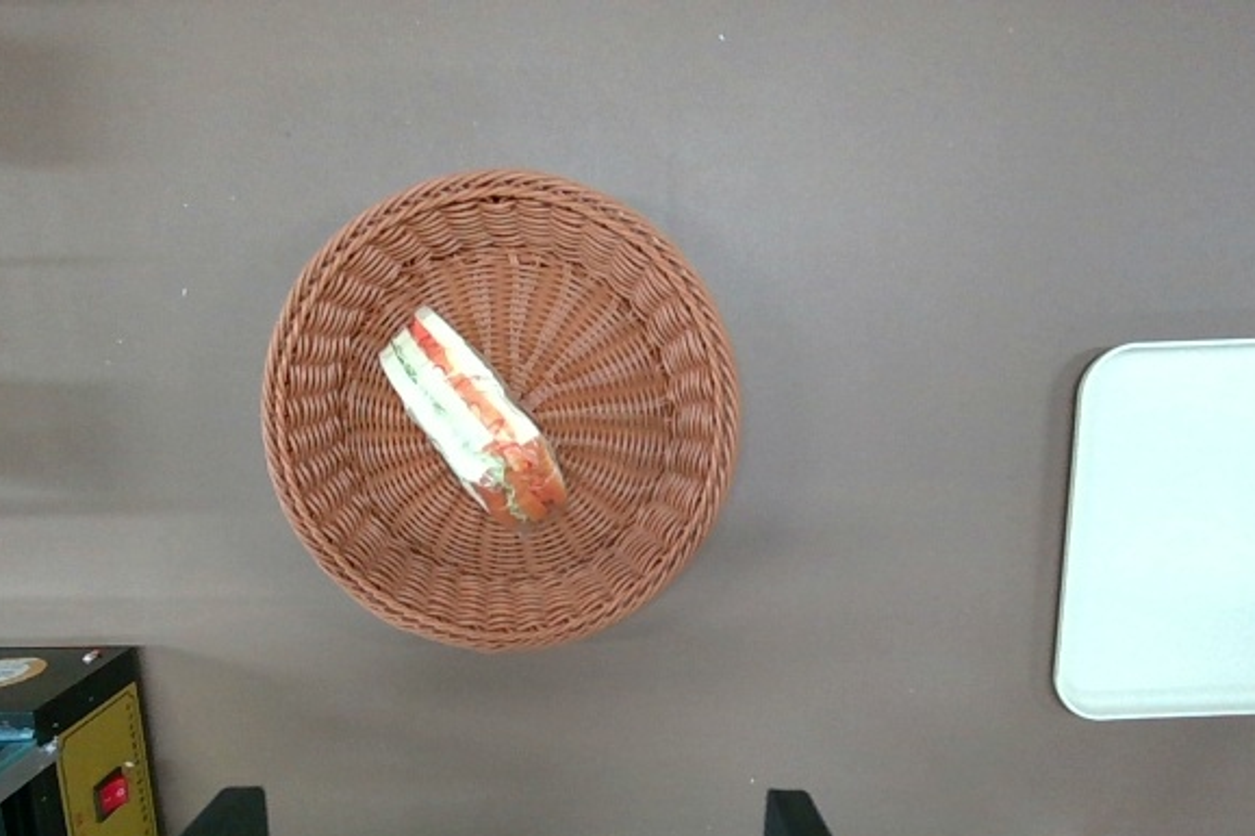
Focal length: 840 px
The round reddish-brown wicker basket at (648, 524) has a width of 0.291 meters.
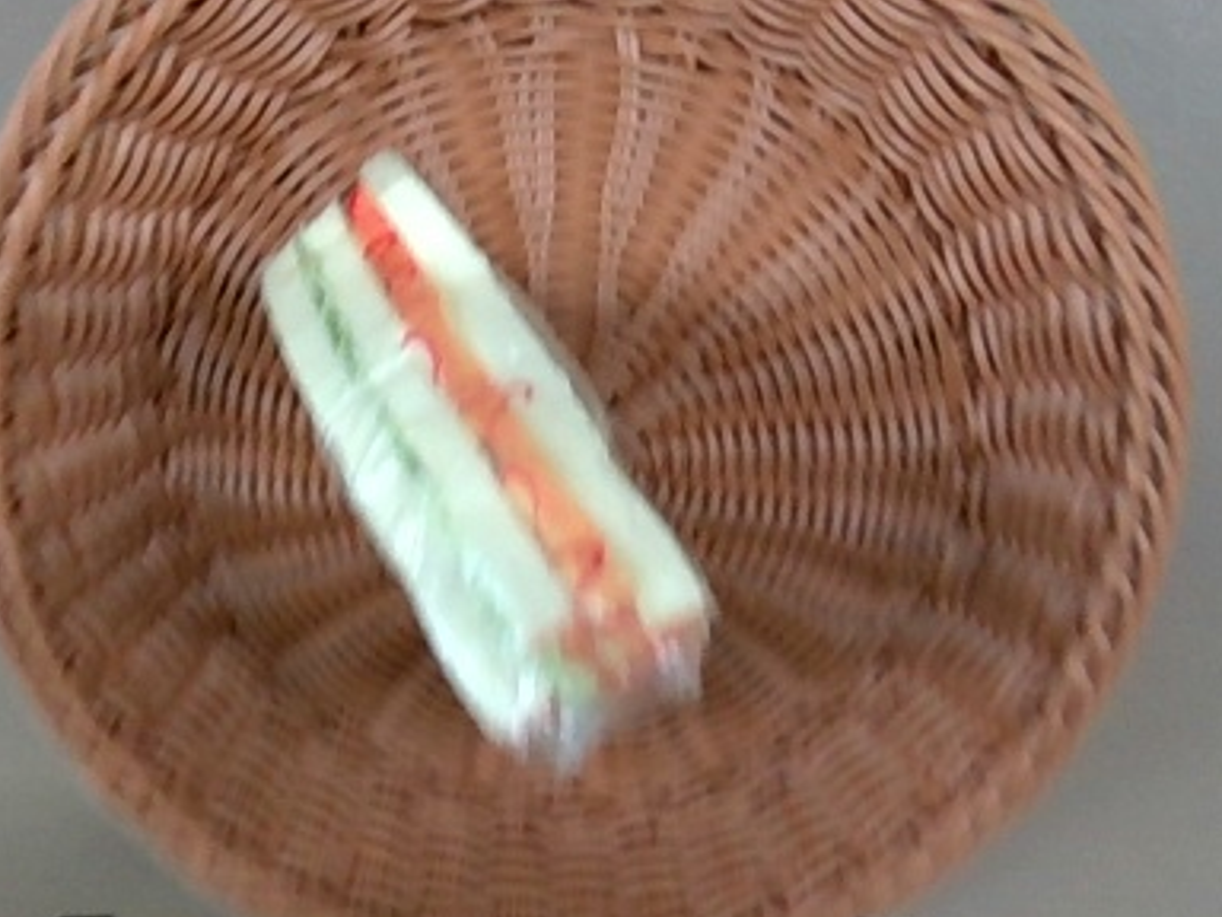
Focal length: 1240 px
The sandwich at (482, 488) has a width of 0.053 meters.
